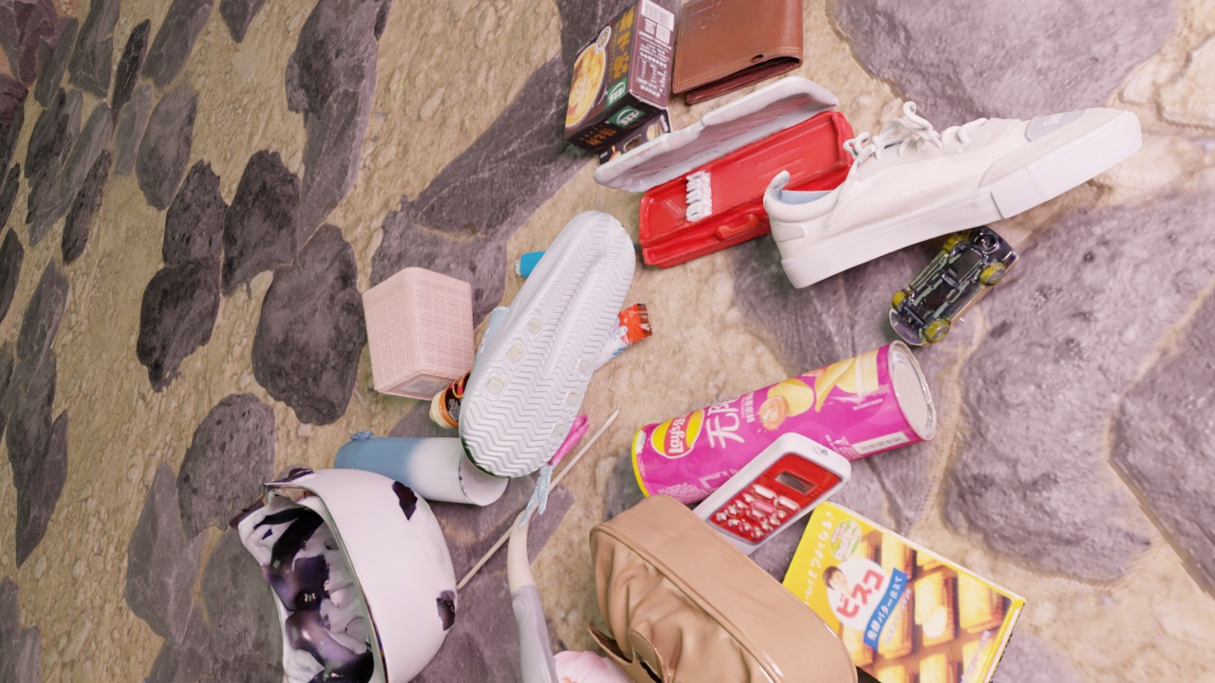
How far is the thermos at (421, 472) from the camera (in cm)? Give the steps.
Edge pixels: (334, 461), (508, 480)
Physical size across the view ≈ 17.8 cm
Apparent size = √((508 - 334)² + (480 - 461)²) = 175 px
Focal length ≈ 870 px
Distance = focal length × physical size / apparent size = 870 × 17.8 / 175 = 88.5 cm
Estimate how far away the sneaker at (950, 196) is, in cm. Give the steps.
Edge pixels: (772, 237), (1135, 116)
Physical size across the view ≈ 25.4 cm
Apparent size = √((1135 - 772)² + (237 - 116)²) = 383 px
Distance = focal length × physical size / apparent size = 870 × 25.4 / 383 = 57.7 cm
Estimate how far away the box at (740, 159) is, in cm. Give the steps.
Edge pixels: (638, 229), (852, 128)
Physical size across the view ≈ 19.0 cm
Apparent size = √((852 - 638)² + (229 - 128)²) = 237 px
Distance = focal length × physical size / apparent size = 870 × 19.0 / 237 = 69.7 cm
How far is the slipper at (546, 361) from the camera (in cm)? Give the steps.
Edge pixels: (605, 212), (488, 474)
Physical size across the view ≈ 24.6 cm
Apparent size = √((605 - 488)² + (474 - 212)²) = 287 px
Distance = focal length × physical size / apparent size = 870 × 24.6 / 287 = 74.6 cm
